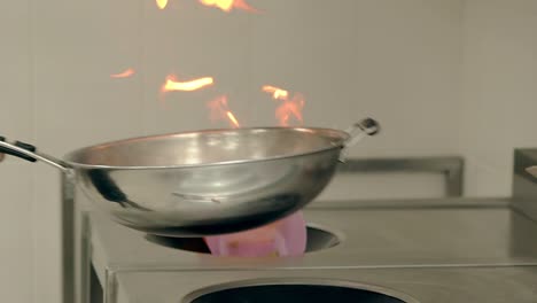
For this image, determine the depth of the metal helper handle seen at x=359, y=134. A rough figure will do. Answer: 2.2 m
Does the camera see the round burner ring seen at x=201, y=247 from a shorter distance than the wok rim seen at x=201, y=165? (yes/no) Answer: no
closer to camera: the point at x=326, y=115 or the wok interior seen at x=208, y=146? Answer: the wok interior seen at x=208, y=146
Depth estimate for the point at x=339, y=234, please. A rough figure will do. Answer: 2.3 m
From where this photo was taken, how far away is the point at x=370, y=144? A rough figure will do. Answer: 2.9 m
